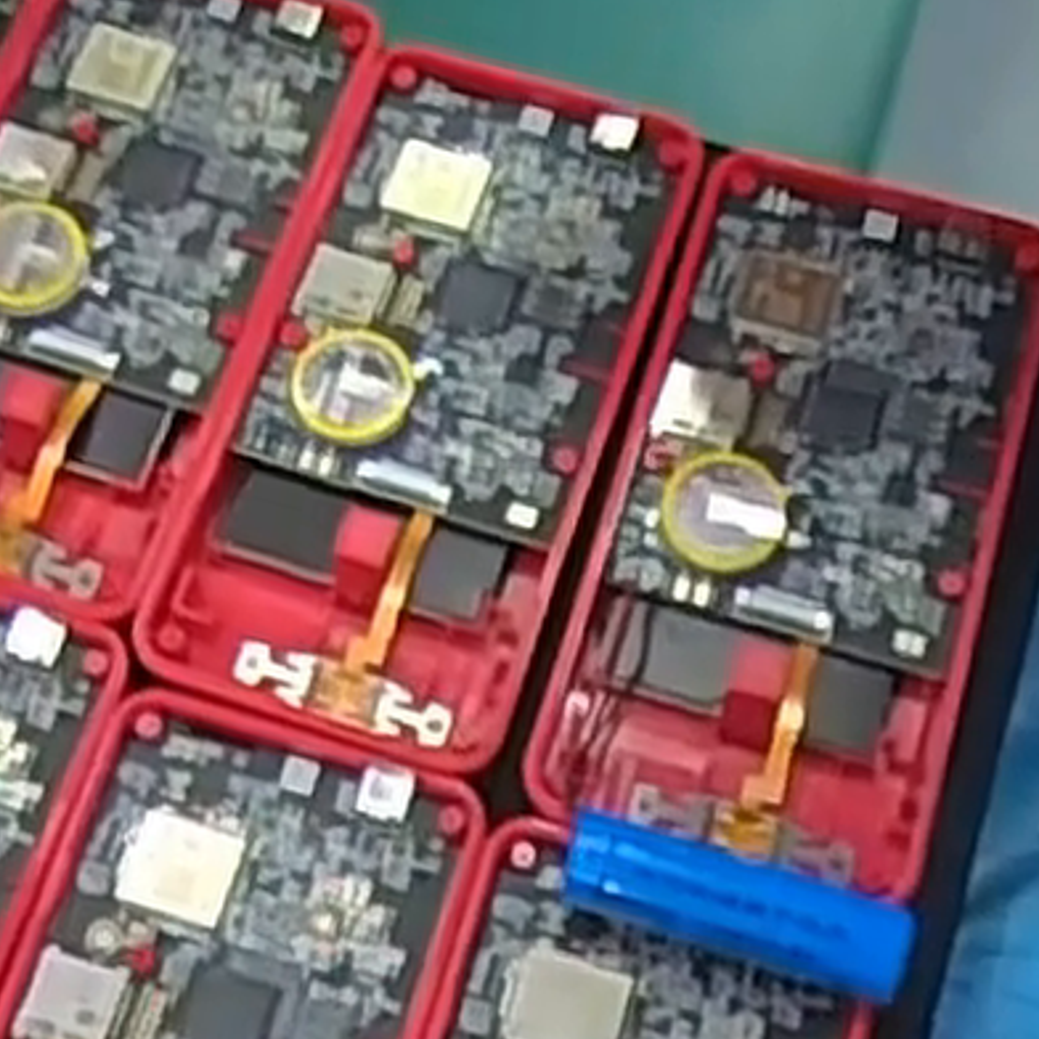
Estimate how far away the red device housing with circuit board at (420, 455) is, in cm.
34.5
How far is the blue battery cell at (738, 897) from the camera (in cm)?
30.3
